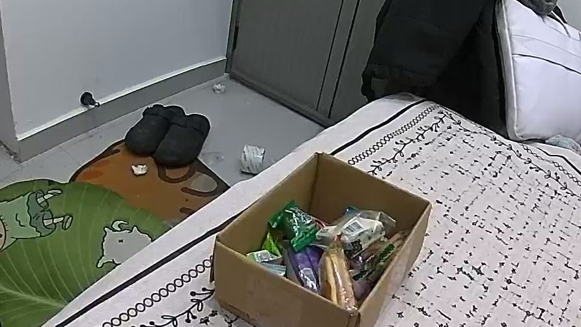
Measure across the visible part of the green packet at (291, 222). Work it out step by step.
Physical span ≈ 5.0 cm
Endpoints: (279, 211), (311, 242)
Span in pixels = sqrt((311 - 279)^2 + (242 - 211)^2) = 45 px
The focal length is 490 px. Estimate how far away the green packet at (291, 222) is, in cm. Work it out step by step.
Depth = focal length * physical span / span in pixels = 490 * 5.0 / 45 = 54.4 cm
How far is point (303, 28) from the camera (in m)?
1.595
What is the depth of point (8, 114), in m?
1.219
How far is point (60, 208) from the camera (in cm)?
117.7
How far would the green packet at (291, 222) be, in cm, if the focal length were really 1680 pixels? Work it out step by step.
Depth = focal length * physical span / span in pixels = 1680 * 5.0 / 45 = 186.7 cm
